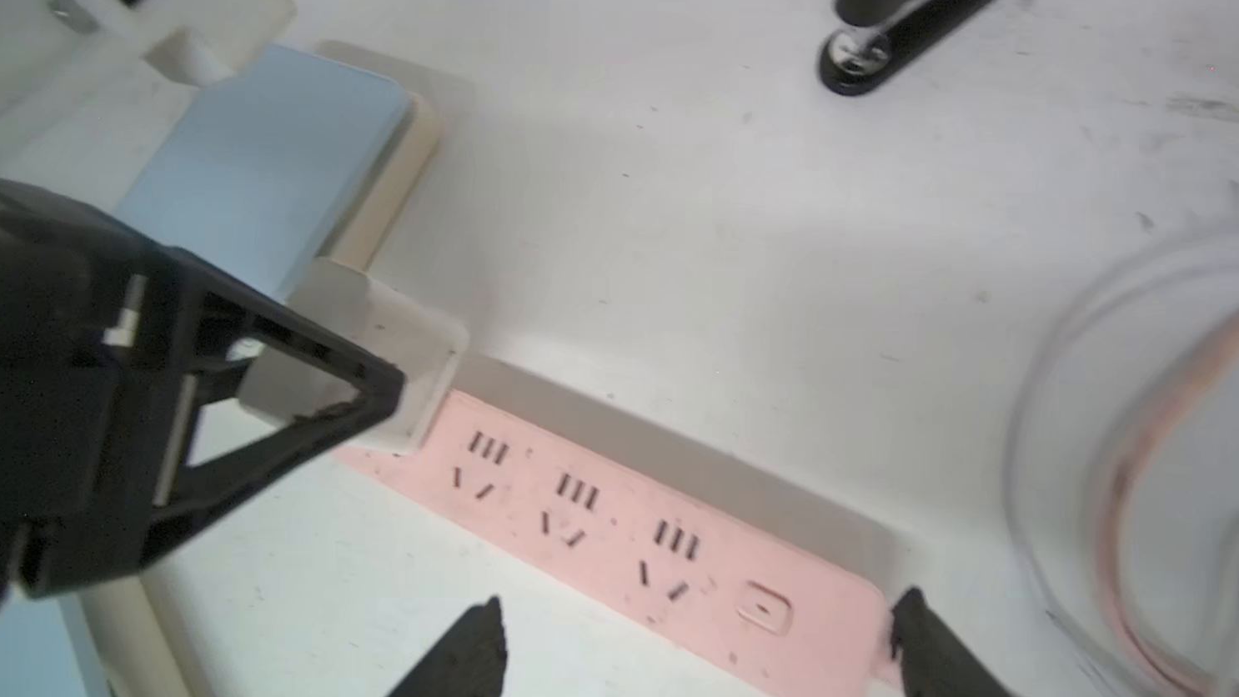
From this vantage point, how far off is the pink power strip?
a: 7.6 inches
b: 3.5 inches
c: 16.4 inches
a
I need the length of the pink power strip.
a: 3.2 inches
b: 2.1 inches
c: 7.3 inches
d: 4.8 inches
c
